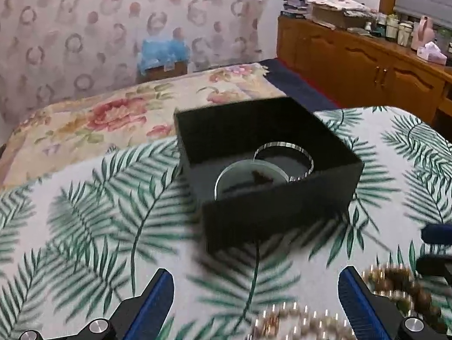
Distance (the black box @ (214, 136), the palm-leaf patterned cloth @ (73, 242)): 17.3 cm
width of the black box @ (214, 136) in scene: 14.6 cm
